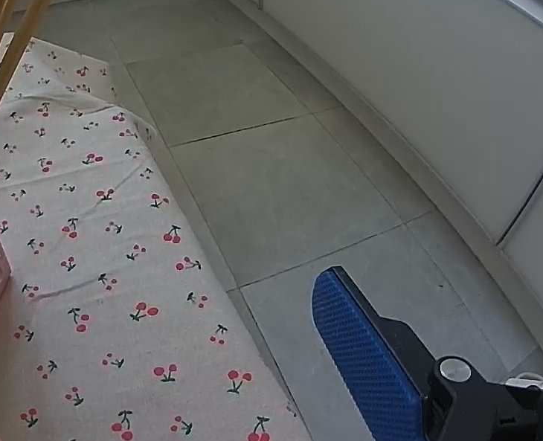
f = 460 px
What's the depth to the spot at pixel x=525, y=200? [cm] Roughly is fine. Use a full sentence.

The depth of the spot at pixel x=525, y=200 is 54 centimetres.

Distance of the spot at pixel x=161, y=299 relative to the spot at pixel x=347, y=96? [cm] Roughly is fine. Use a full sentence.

The direct distance between the spot at pixel x=347, y=96 and the spot at pixel x=161, y=299 works out to 69 centimetres.

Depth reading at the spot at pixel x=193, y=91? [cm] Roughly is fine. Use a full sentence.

From where the picture was taken, the spot at pixel x=193, y=91 is about 88 centimetres away.

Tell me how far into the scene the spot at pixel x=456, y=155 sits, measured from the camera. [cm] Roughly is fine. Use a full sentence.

The estimated depth of the spot at pixel x=456, y=155 from the camera is 63 centimetres.

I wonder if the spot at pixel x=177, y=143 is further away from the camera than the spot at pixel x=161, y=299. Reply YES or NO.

YES.

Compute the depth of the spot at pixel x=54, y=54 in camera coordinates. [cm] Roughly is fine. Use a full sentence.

The camera depth at the spot at pixel x=54, y=54 is 49 centimetres.

